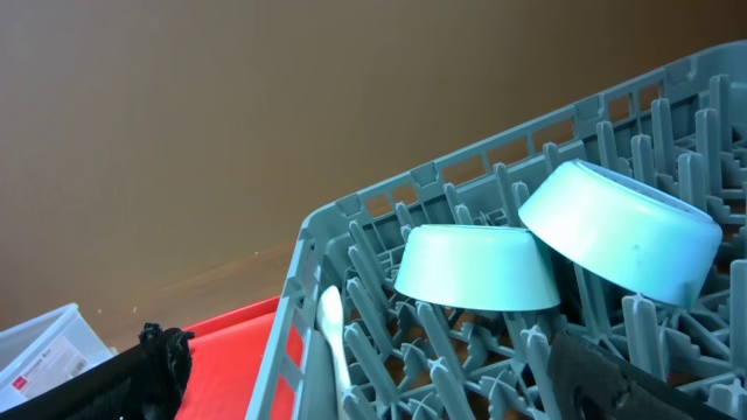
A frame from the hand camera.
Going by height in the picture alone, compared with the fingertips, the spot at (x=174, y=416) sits lower.
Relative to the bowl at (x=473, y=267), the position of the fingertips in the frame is lower.
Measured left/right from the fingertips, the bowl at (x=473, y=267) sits 65 millimeters right.
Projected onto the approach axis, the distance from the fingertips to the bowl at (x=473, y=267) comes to 131 millimeters.
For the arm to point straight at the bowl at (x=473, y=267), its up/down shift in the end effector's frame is 62 millimeters down.
